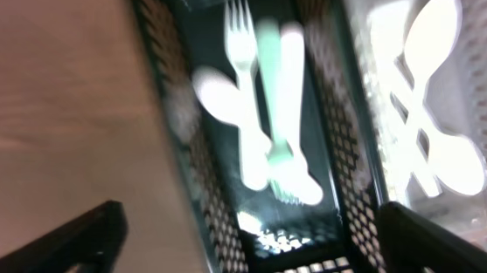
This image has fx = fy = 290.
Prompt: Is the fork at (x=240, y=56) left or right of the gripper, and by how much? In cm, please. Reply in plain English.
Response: With respect to the gripper tips, the lateral displacement of the fork at (x=240, y=56) is 0.6 centimeters to the left.

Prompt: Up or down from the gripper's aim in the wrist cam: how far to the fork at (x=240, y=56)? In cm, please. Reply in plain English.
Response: Viewed through the wrist-mounted camera, the fork at (x=240, y=56) is displaced vertically from the gripper's boresight by 0.7 centimeters up.

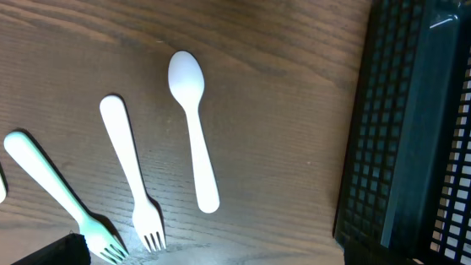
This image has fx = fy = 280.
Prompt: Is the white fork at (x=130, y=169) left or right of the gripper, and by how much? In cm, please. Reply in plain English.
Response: With respect to the gripper tips, the lateral displacement of the white fork at (x=130, y=169) is 8.0 centimeters to the left.

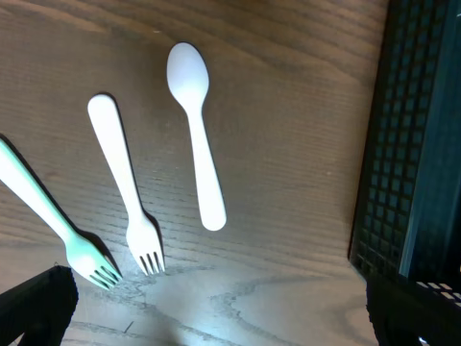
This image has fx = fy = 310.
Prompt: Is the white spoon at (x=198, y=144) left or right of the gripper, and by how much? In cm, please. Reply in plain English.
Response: With respect to the gripper tips, the lateral displacement of the white spoon at (x=198, y=144) is 1.6 centimeters to the left.

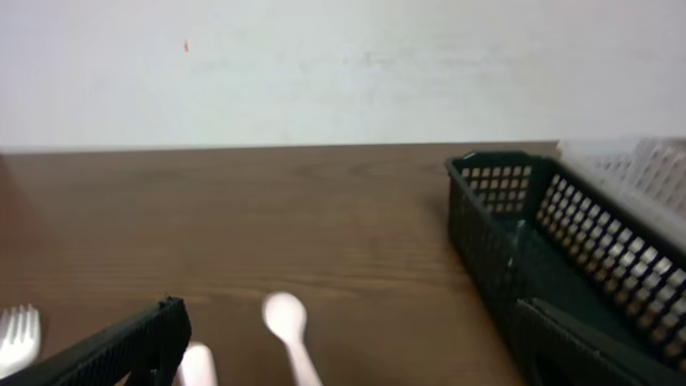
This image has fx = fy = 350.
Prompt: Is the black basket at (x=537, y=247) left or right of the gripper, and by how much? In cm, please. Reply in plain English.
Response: With respect to the gripper tips, the lateral displacement of the black basket at (x=537, y=247) is 20.8 centimeters to the right.

